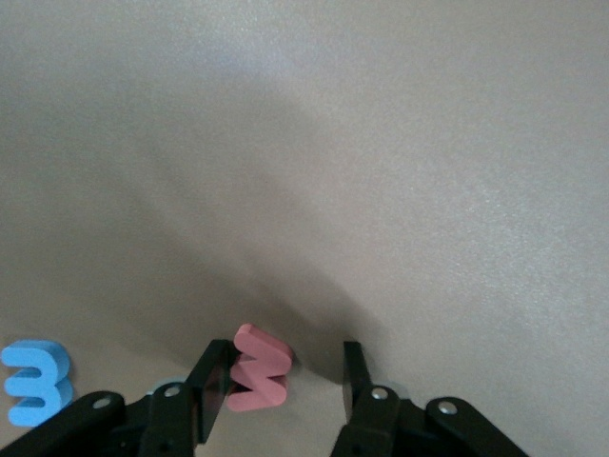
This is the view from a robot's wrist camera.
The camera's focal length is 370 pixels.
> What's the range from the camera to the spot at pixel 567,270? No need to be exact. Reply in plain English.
14 cm, roughly.
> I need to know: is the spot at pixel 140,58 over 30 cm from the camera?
nope
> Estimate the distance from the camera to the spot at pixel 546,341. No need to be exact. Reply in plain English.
Maybe 15 cm.
